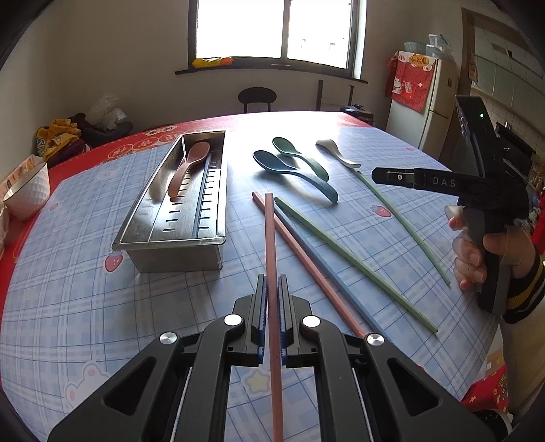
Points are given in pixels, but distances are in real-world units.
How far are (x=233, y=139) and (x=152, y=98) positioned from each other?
3.327ft

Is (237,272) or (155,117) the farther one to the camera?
(155,117)

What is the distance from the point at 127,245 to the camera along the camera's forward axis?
136 mm

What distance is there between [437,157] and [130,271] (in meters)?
2.354

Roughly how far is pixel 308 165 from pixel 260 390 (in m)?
0.291

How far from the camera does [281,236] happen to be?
20.9cm

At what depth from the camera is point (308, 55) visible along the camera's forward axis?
127.0cm

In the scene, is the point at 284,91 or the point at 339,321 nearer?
the point at 339,321

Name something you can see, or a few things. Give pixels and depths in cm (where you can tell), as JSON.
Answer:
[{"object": "pink spoon", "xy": [198, 153], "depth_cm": 32.9}, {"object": "pink chopstick", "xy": [270, 238]}, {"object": "chair", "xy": [257, 98], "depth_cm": 116.9}, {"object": "steel utensil tray", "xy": [211, 210], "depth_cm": 23.4}, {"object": "fridge", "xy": [428, 107], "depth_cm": 115.5}, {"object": "white bowl", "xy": [29, 191]}]

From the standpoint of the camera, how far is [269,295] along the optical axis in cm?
11.7

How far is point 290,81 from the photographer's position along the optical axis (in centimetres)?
124.5

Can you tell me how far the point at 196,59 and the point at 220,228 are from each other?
1.345 metres

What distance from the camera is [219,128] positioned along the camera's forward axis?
0.495m

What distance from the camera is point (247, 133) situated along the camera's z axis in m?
0.460

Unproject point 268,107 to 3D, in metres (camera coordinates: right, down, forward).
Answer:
(-0.017, -0.783, 1.231)

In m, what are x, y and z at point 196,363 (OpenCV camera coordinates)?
(-0.024, 0.044, 0.054)

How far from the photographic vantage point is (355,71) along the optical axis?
1417 millimetres

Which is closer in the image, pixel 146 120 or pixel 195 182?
pixel 195 182
